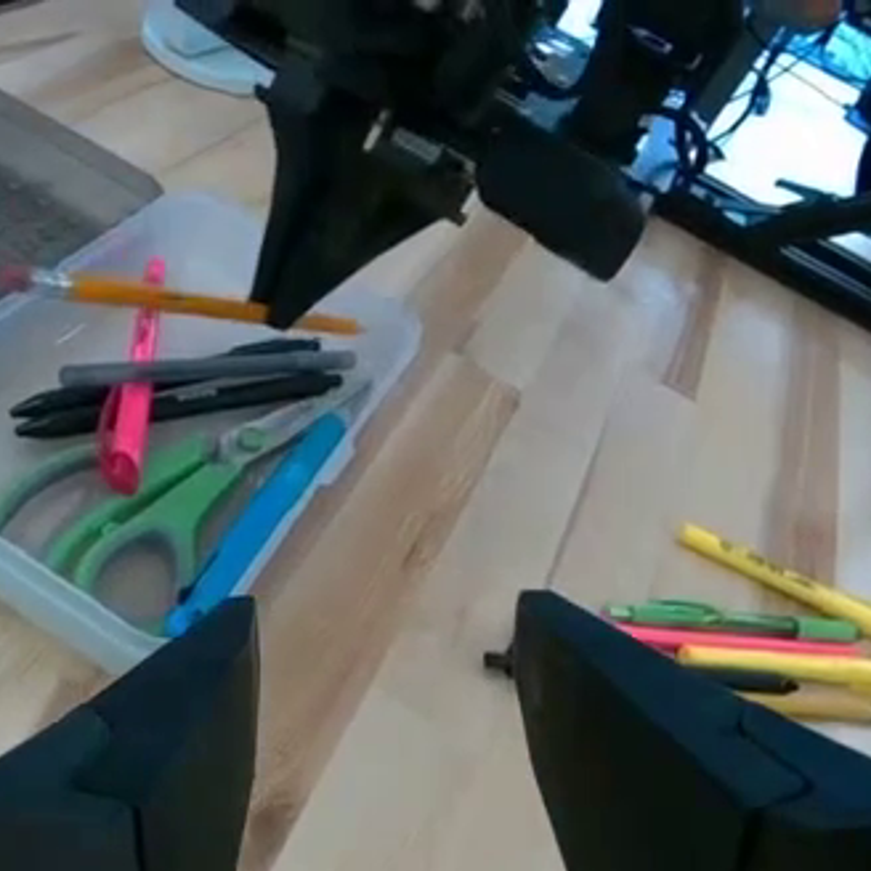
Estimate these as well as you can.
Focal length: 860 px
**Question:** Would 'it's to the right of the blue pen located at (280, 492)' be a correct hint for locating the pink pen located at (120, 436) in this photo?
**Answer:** no

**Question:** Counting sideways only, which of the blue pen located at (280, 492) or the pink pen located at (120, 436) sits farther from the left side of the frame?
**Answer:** the blue pen

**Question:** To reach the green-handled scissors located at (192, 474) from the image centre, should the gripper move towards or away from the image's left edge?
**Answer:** towards

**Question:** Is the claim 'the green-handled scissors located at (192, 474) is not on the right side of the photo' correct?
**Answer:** yes

